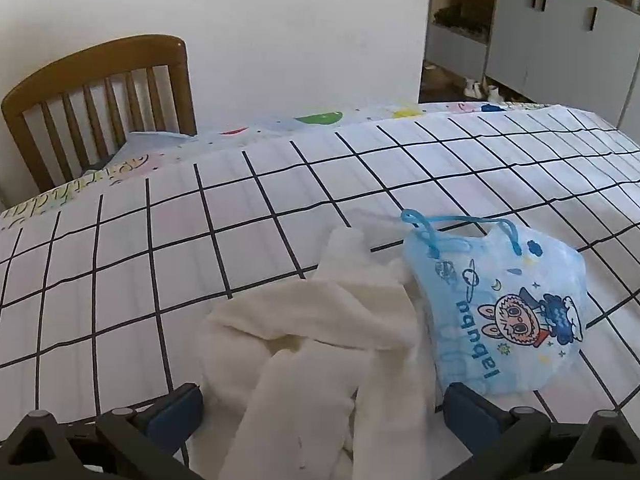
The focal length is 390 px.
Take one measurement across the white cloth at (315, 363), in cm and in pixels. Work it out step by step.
True size ≈ 9.6 cm
Endpoints: (204, 369), (431, 358)
Size in pixels = sqrt((431 - 204)^2 + (369 - 358)^2) = 227 px
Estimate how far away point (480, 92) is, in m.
2.053
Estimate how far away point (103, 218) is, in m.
0.228
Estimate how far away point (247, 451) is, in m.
0.120
